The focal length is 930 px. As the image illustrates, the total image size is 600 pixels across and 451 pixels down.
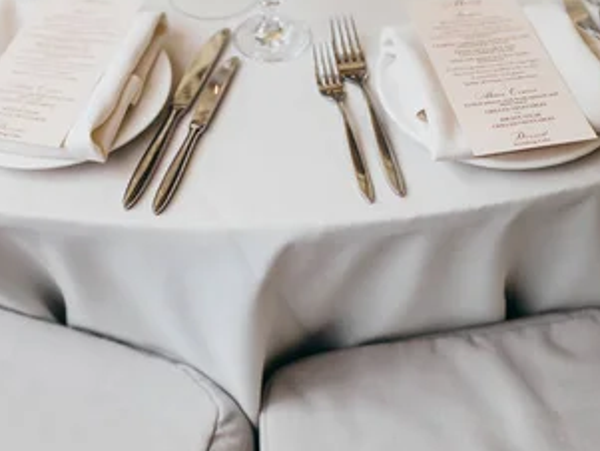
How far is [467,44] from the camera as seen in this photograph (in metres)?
0.89

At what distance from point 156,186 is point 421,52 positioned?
28cm

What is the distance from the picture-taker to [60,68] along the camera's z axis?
87cm

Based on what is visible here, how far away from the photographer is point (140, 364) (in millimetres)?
947

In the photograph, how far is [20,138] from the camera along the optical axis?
803 millimetres

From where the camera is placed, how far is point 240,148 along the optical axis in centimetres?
82

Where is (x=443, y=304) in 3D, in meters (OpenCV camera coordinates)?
(0.14, 0.08, 0.94)

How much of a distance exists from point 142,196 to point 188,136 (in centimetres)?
8

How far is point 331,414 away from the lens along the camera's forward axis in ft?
3.01

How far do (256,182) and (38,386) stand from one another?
1.09 ft

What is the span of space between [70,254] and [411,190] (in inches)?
12.2

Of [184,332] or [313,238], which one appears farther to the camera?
[184,332]

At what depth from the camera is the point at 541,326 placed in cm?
99

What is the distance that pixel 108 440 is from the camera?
893mm

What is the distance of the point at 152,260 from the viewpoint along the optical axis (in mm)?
807

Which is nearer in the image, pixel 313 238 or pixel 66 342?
pixel 313 238

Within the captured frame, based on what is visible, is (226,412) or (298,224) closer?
(298,224)

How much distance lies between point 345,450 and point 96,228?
321mm

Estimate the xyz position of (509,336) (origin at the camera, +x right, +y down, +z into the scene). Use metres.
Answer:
(0.21, 0.11, 0.98)

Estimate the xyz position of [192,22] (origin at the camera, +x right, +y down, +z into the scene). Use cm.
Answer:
(-11, -21, 95)

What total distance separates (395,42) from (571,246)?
25 cm
